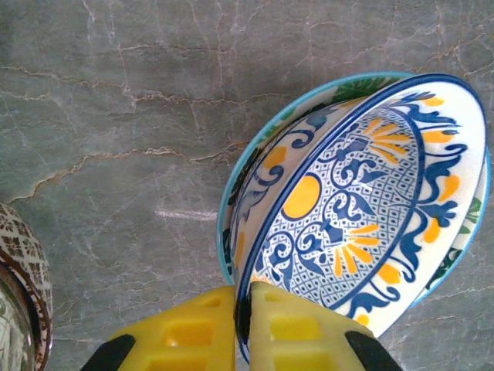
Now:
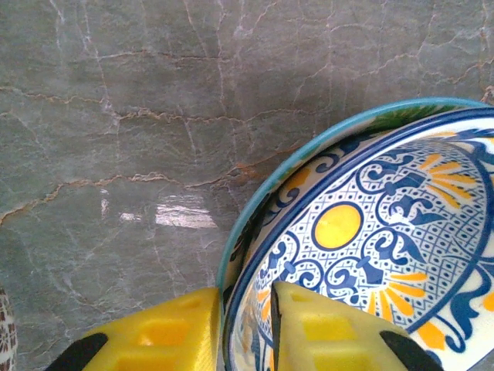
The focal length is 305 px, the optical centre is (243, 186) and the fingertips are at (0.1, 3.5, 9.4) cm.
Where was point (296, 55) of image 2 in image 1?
[282, 47]
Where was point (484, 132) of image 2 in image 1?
[420, 95]
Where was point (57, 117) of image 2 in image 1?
[85, 99]
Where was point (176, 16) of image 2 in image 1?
[183, 16]
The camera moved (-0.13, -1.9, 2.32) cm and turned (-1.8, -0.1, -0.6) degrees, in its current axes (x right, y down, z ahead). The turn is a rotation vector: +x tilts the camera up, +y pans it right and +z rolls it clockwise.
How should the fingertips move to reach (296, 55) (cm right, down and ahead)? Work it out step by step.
Same point in image 1: (282, 47)
Lens distortion: small
With the camera's turn undone = (282, 47) rotated by (1.8, 0.1, 0.6) degrees = (285, 36)
Shift in y = 36 − 55 = -19 px
Pixels from centre = 36 − 186 = -150 px
Depth = (focal length × move down − pixels from centre × move ahead) / shift = (305 × (-1.9) − (-150) × 2.32) / (-19) = (-579.5 − (-348)) / (-19) = -231.5 / (-19) = 12.2 cm
Right of the camera = (x − centre x) × depth / focal length = (296 − 243) × 12.2 / 305 = 2.1 cm
Down from the camera = (y − centre y) × depth / focal length = (55 − 186) × 12.2 / 305 = -5.2 cm
From the fingertips = (right, down, depth) − fingertips = (2.1, -5.2, 12.2) − (0.1, 3.5, 9.4) = (2.0, -8.7, 2.8) cm
Between the fingers? no
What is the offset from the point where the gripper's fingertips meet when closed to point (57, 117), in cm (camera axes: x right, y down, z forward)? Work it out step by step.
Same point in image 1: (85, 99)
Lens distortion: small
With the camera's turn undone = (85, 99) rotated by (1.8, 0.1, 0.6) degrees = (85, 87)
Shift in y = 87 − 117 = -30 px
Pixels from centre = 87 − 186 = -99 px
Depth = (focal length × move down − pixels from centre × move ahead) / shift = (305 × (-1.9) − (-99) × 2.32) / (-30) = (-579.5 − (-229.68)) / (-30) = -349.82 / (-30) = 11.7 cm
Right of the camera = (x − centre x) × depth / focal length = (57 − 243) × 11.7 / 305 = -7.1 cm
Down from the camera = (y − centre y) × depth / focal length = (117 − 186) × 11.7 / 305 = -2.6 cm
From the fingertips = (right, down, depth) − fingertips = (-7.1, -2.6, 11.7) − (0.1, 3.5, 9.4) = (-7.2, -6.1, 2.3) cm
Between the fingers? no
